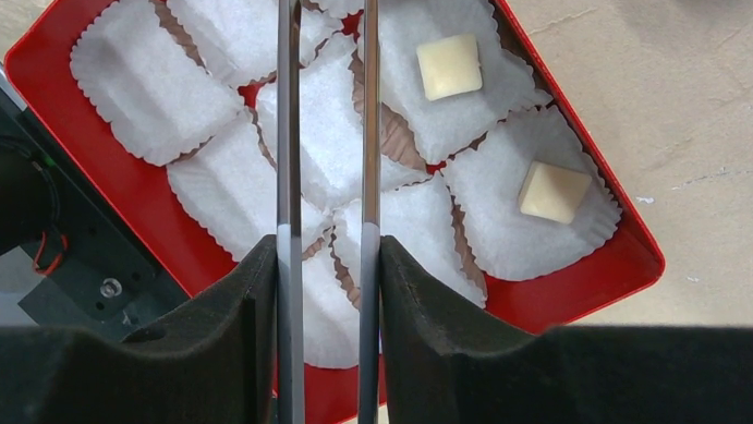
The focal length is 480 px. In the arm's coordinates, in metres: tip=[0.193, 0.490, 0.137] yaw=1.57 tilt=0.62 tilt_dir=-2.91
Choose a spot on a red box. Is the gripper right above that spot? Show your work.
Red box: at (538, 303)
Spot straight below the gripper: (364, 163)
Gap right in the picture ~ 0.092 m
Gap up in the picture ~ -0.063 m
Picture right, in the arm's axes = (cos(yaw), sin(yaw)) = (cos(1.57), sin(1.57)) = (0.001, 1.000)
Picture up, in the arm's axes = (-sin(yaw), cos(yaw)) = (-1.000, 0.001)
Move = gap right * picture right + gap up * picture up = 0.092 * (0.001, 1.000) + (-0.063) * (-1.000, 0.001) = (0.063, 0.092) m
Target = tip + move = (0.193, 0.490) + (0.063, 0.092) = (0.256, 0.582) m
Length of the move = sqrt(0.063**2 + 0.092**2) = 0.112 m
Lined up (within 0.02 m)? 0.112 >= 0.02, so no
